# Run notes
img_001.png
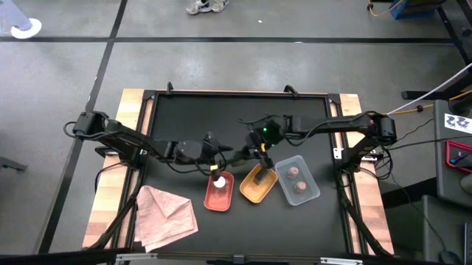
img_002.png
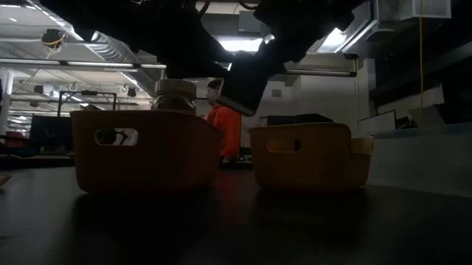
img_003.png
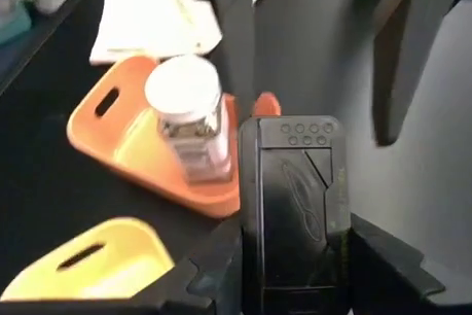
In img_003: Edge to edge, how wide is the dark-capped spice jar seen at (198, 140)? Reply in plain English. The estimated width of the dark-capped spice jar seen at (198, 140) is 4.8 centimetres.
